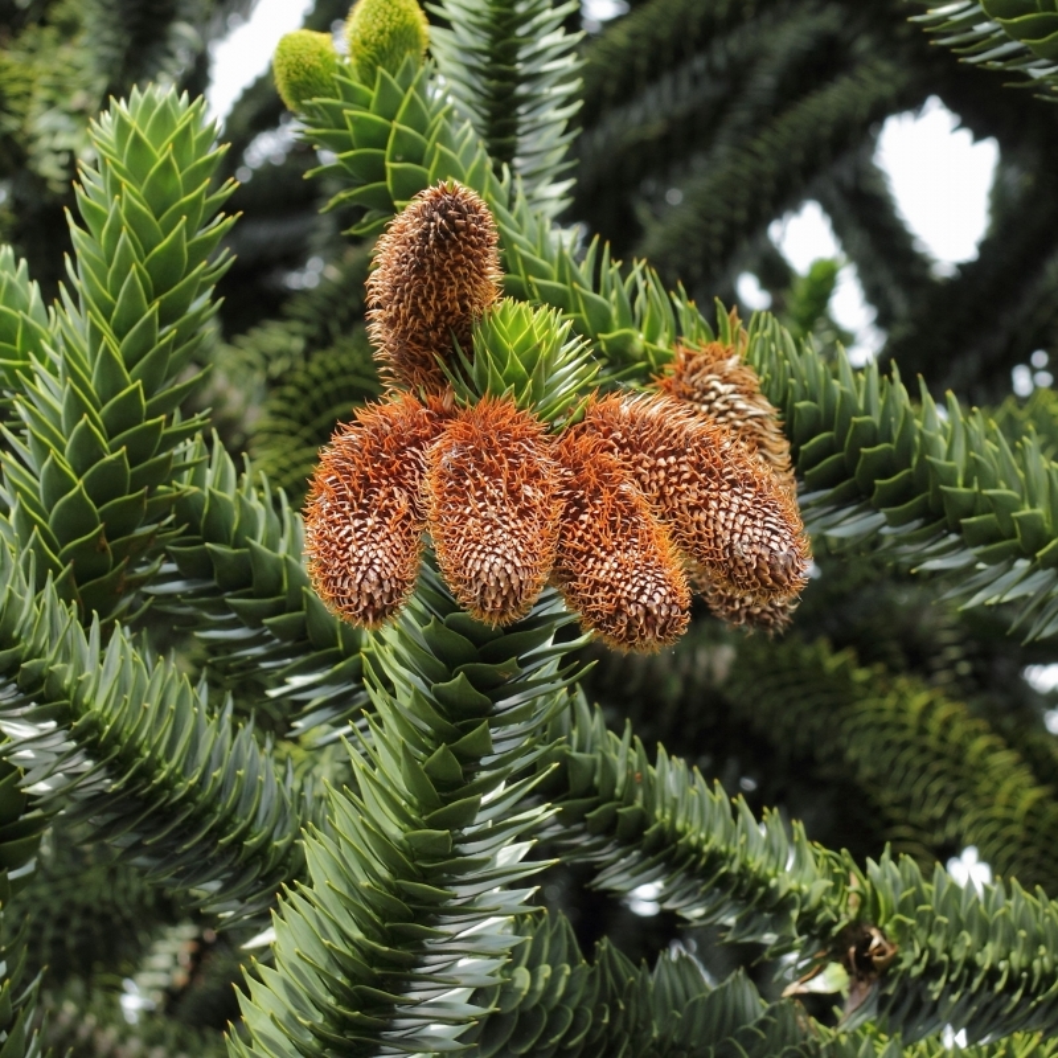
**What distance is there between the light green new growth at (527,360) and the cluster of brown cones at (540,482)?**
9.0cm

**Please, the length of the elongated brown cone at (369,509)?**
9.8cm

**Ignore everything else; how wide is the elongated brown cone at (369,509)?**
5.2cm

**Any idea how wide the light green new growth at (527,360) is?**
6.4cm

